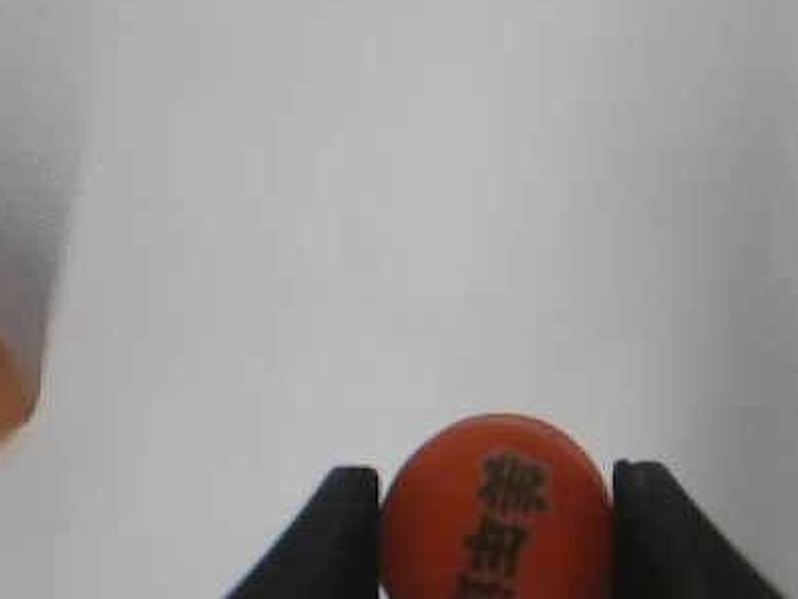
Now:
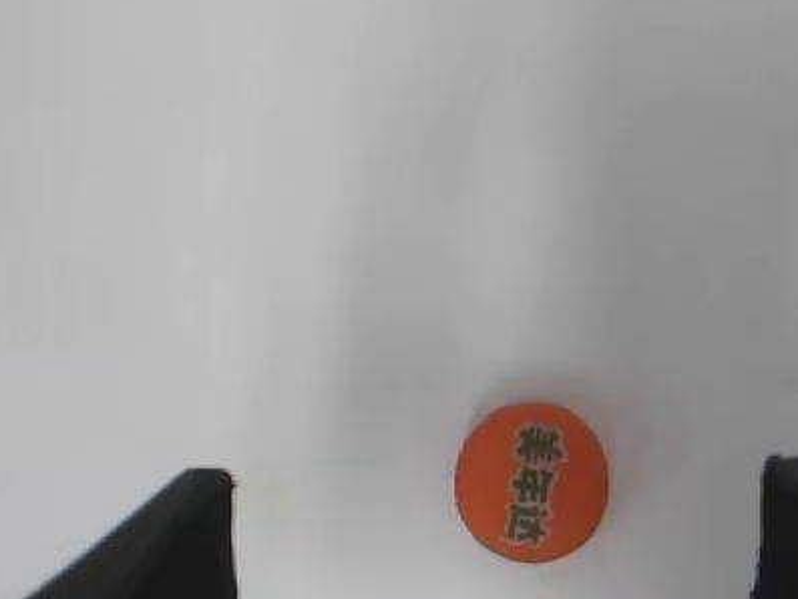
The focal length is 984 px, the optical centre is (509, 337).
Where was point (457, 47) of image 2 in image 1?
[617, 240]
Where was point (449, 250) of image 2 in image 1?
[608, 335]
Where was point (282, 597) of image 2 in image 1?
hidden
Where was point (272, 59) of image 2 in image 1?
[528, 239]
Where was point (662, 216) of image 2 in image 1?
[711, 326]
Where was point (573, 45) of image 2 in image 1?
[673, 242]
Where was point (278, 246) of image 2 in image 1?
[525, 328]
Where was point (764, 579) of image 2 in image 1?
on the gripper
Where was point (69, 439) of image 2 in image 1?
[419, 414]
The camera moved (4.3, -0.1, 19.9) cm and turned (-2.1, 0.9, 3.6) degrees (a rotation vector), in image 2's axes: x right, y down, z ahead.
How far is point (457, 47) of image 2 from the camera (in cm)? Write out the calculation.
Match in image 1: (617, 240)
Lens distortion: small
Corrected for the turn = (617, 240) rotated by (2.1, -0.9, -3.6) degrees = (594, 198)
Shift in y = 198 - 47 = 151 px
Pixels from centre = 198 - 337 = -139 px
Depth = (focal length × move down - pixels from centre × move ahead) / shift = (984 × (-0.1) - (-139) × 19.9) / 151 = (-98.4 - (-2766.1)) / 151 = 2667.7 / 151 = 17.7 cm
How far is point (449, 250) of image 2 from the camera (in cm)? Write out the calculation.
Match in image 1: (608, 335)
Lens distortion: small
Corrected for the turn = (608, 335) rotated by (2.1, -0.9, -3.6) degrees = (591, 293)
Shift in x = 591 - 449 = 142 px
Pixels from centre = 591 - 509 = 82 px
Depth = (focal length × move right - pixels from centre × move ahead) / shift = (984 × 4.3 - 82 × 19.9) / 142 = (4231.2 - 1631.8) / 142 = 2599.4 / 142 = 18.3 cm
